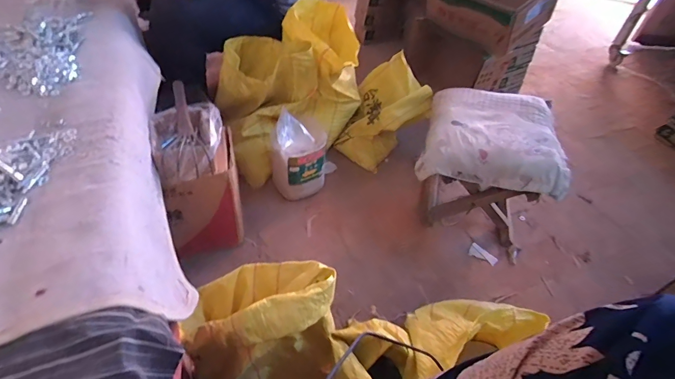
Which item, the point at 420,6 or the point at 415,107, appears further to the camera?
the point at 420,6

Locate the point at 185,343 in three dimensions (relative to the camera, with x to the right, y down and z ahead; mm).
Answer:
(-264, 267, 647)

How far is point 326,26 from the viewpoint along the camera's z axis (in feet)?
4.143

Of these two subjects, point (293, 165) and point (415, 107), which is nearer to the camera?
point (293, 165)

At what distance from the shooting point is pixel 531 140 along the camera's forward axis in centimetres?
103.1

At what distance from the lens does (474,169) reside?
96.7 cm

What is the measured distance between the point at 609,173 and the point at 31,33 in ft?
6.020

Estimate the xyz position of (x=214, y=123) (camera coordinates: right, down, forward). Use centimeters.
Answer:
(-28.4, -15.3, 85.5)

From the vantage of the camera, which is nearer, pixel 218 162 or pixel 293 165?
pixel 218 162

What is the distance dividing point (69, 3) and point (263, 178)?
0.722 metres

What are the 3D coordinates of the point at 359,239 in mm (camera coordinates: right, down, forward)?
(67, 150, 1121)

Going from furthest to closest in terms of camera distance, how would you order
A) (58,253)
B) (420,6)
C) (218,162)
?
(420,6) → (218,162) → (58,253)

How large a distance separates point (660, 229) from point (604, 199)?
193 millimetres

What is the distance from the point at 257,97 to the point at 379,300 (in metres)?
0.670

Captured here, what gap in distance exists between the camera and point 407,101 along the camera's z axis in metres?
1.281

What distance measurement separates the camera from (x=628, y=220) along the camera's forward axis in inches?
51.68

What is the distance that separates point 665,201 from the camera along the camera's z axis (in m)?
1.364

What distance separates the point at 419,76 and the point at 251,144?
3.527 feet

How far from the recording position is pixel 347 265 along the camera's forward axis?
105.5cm

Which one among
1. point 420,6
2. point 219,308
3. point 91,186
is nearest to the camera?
point 91,186

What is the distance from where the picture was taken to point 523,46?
1.548 m

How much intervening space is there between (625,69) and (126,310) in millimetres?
2773

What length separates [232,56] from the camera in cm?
115.0
